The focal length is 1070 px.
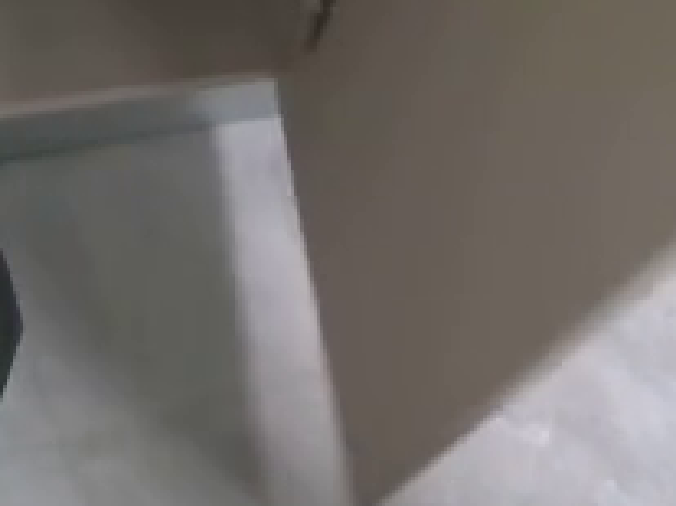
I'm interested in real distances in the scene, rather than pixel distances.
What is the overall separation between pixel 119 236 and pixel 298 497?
27.0 cm

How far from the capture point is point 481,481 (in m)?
0.95

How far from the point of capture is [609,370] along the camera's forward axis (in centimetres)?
104.3

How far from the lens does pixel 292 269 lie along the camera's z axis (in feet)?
3.19

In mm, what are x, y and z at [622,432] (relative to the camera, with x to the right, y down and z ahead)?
(271, 172, 1017)

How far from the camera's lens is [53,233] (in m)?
0.90

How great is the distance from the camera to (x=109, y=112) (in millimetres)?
890

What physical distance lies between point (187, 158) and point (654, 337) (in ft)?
1.64

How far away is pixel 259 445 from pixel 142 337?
0.13m

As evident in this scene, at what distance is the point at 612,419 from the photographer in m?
1.02

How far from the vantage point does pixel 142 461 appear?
857 millimetres

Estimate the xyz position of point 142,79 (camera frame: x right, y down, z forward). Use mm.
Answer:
(-150, -131, 824)

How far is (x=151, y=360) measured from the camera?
0.90 metres

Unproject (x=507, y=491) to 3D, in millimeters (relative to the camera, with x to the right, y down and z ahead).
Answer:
(151, 214, 951)

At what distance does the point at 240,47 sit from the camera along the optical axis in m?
0.87

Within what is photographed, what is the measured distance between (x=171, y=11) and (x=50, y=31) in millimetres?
101
